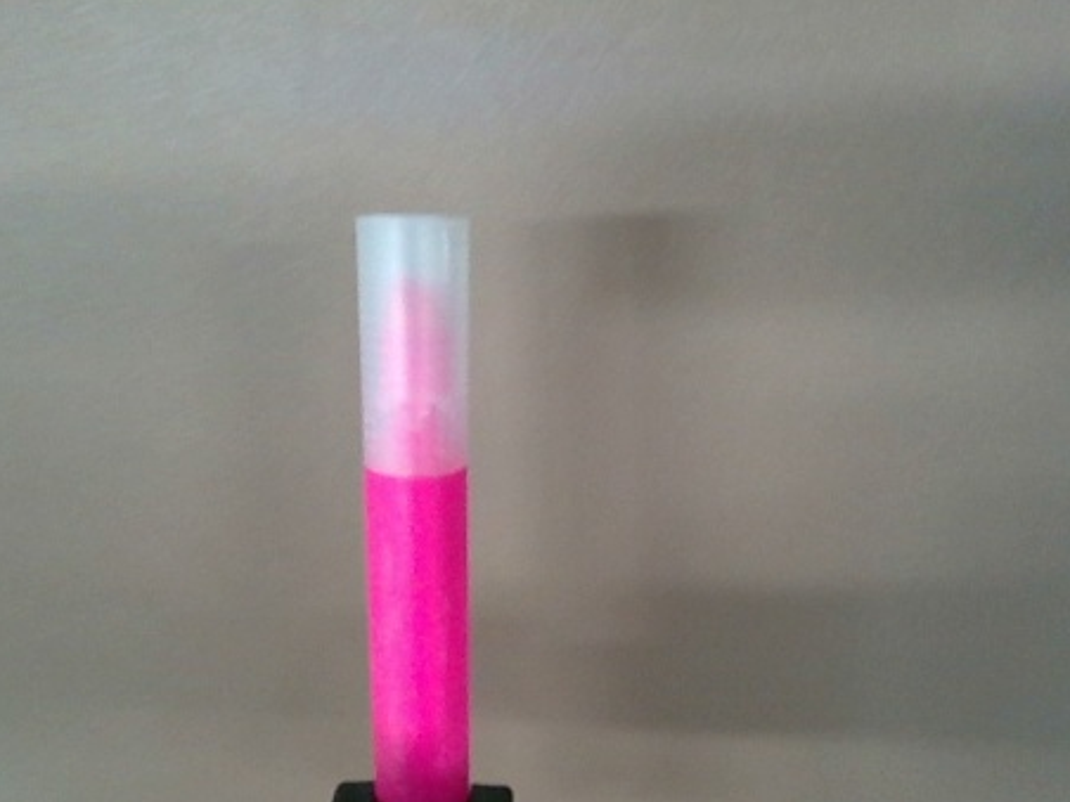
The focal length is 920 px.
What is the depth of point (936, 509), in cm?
17.6
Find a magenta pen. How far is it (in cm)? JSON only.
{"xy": [413, 256], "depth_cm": 11.8}
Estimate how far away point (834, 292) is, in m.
0.16
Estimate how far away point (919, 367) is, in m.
0.17
